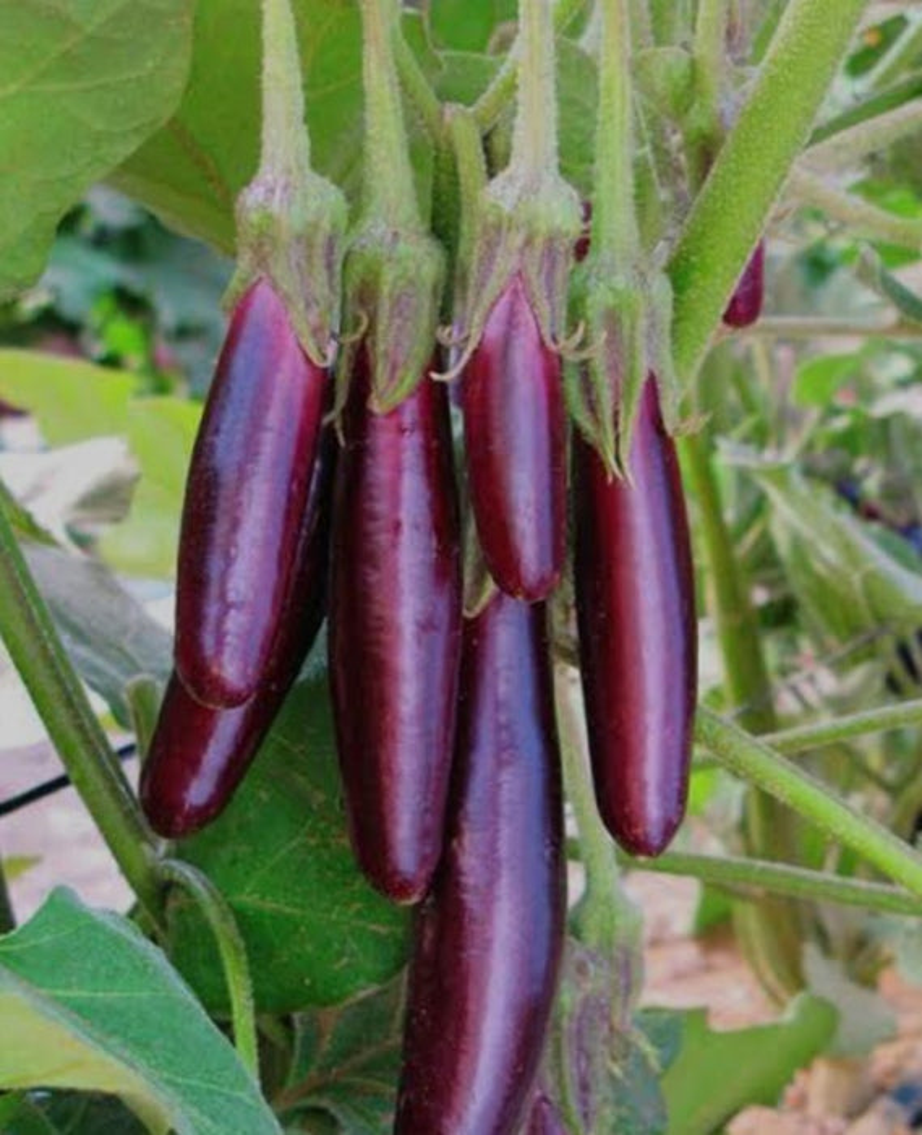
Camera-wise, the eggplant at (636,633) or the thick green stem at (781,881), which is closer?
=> The eggplant
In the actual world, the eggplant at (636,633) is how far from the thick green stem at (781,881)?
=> 26.8 cm
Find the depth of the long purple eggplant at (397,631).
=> 84.4 cm
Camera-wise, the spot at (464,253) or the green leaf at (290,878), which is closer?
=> The spot at (464,253)
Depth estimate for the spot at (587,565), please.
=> 85.8 cm
